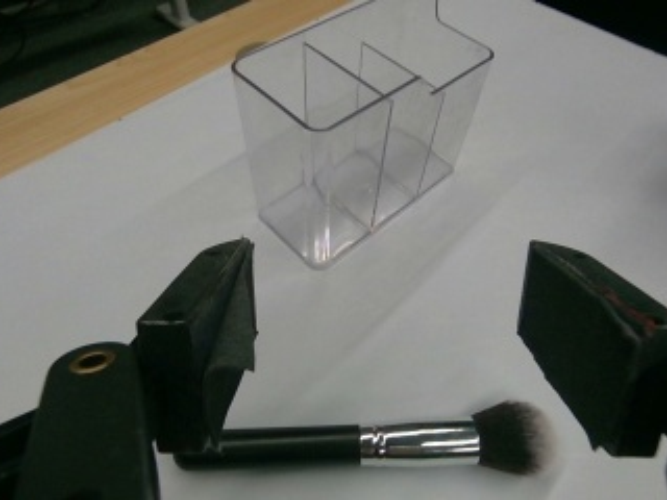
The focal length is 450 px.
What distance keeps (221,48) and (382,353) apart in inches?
12.83

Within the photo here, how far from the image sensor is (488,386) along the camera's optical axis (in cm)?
22.2

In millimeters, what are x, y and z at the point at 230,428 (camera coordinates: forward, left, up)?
(207, 47, -81)

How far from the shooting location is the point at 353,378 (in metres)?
0.22

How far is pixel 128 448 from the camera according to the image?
5.2 cm

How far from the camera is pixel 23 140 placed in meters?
0.34

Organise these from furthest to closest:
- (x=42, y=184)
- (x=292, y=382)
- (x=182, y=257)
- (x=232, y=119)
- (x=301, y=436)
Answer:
(x=232, y=119) > (x=42, y=184) > (x=182, y=257) > (x=292, y=382) > (x=301, y=436)

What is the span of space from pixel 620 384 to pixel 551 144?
0.981 ft

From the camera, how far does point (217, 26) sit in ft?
1.44

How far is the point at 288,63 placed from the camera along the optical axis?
0.710 ft

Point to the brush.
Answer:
[361, 444]

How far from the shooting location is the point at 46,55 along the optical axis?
4.971ft

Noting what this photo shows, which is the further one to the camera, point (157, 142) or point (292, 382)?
point (157, 142)

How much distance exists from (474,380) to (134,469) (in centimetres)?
20.1

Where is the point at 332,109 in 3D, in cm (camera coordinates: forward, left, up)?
(22.8, 0.0, 7.1)

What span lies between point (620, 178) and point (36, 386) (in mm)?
372

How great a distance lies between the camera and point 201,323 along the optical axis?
0.07 meters

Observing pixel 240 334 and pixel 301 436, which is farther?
pixel 301 436
